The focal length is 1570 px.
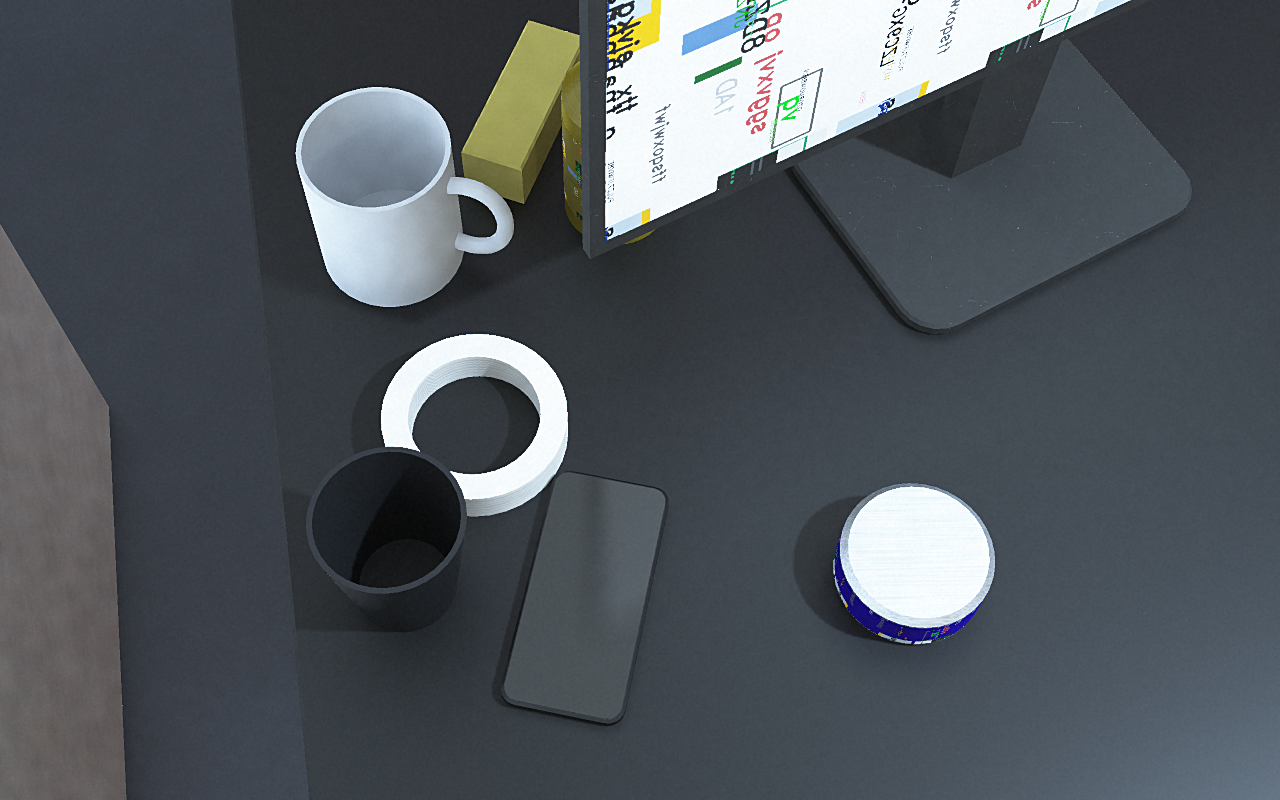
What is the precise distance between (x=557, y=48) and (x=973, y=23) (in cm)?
28.9

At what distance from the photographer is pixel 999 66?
2.929 feet

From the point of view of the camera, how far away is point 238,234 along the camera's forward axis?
1.815m

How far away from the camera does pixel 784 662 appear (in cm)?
86.2

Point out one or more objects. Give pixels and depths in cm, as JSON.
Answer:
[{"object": "phone", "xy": [586, 599], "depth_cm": 86.8}]

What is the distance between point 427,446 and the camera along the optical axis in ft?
3.012

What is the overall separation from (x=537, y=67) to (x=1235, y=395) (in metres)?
0.475

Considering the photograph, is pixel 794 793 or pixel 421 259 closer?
pixel 794 793

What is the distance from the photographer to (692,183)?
82.0 cm

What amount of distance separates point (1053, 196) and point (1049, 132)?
0.051 meters

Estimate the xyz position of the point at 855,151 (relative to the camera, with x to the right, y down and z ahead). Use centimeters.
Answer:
(13.9, -16.0, 101.2)

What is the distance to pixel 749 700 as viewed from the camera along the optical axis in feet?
2.794

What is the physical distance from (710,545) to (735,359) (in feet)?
0.402

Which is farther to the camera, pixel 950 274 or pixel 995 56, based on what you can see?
pixel 950 274

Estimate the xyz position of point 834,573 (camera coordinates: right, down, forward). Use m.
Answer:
(0.109, 0.097, 0.879)

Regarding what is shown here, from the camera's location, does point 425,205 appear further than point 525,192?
No

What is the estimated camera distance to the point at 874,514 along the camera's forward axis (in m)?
0.866

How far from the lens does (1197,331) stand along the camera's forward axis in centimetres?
96.7
